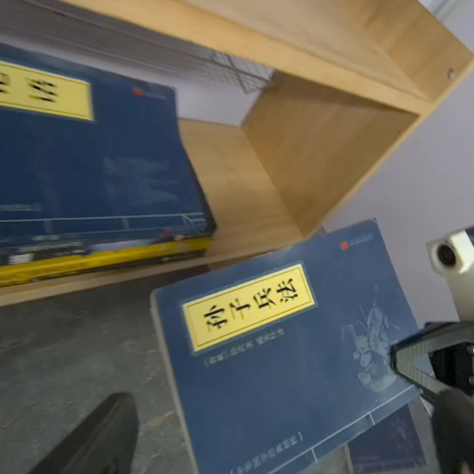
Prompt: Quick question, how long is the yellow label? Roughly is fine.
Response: ~9 centimetres.

